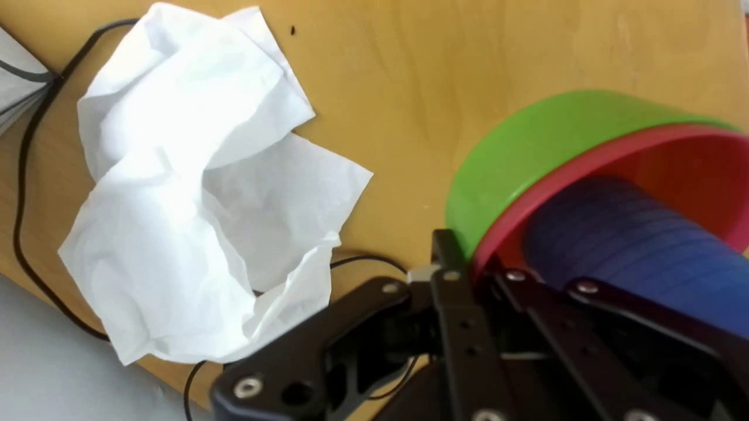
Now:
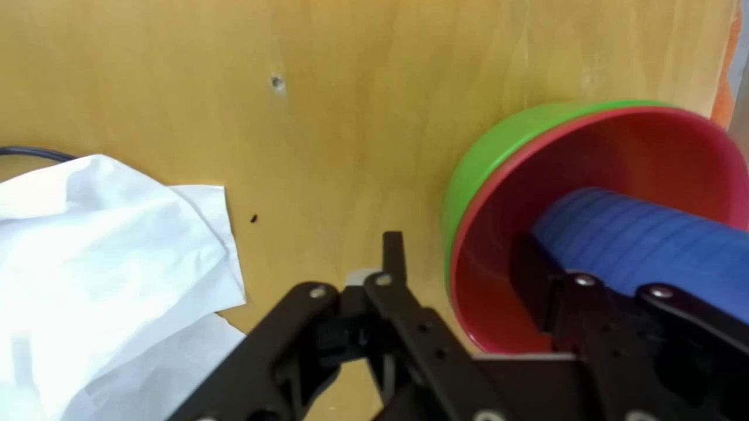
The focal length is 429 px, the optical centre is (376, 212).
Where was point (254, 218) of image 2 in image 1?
[292, 31]
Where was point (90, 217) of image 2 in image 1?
[171, 60]
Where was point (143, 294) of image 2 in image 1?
[228, 107]
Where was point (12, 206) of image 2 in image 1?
[121, 73]
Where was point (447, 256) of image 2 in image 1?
moved
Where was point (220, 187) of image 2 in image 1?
[255, 7]
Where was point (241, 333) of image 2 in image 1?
[324, 149]
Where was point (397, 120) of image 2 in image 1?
out of view
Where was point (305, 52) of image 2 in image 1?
out of view
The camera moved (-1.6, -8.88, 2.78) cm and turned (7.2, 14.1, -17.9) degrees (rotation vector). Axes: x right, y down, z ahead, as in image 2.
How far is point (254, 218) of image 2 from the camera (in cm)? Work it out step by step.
Same point in image 1: (292, 31)
Lens distortion: small
Corrected for the turn = (292, 31) rotated by (-7.2, -14.1, 17.9) degrees = (238, 48)
Shift in y = 48 − 218 = -170 px
Pixels from centre = 48 − 212 = -164 px
Depth = (focal length × move down − pixels from centre × move ahead) / shift = (429 × (-8.88) − (-164) × 2.78) / (-170) = (-3809.52 − (-455.92)) / (-170) = -3353.6 / (-170) = 19.7 cm
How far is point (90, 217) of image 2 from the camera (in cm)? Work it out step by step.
Same point in image 1: (171, 60)
Lens distortion: small
Corrected for the turn = (171, 60) rotated by (-7.2, -14.1, 17.9) degrees = (96, 23)
Shift in y = 23 − 217 = -194 px
Pixels from centre = 23 − 212 = -189 px
Depth = (focal length × move down − pixels from centre × move ahead) / shift = (429 × (-8.88) − (-189) × 2.78) / (-194) = (-3809.52 − (-525.42)) / (-194) = -3284.1 / (-194) = 16.9 cm
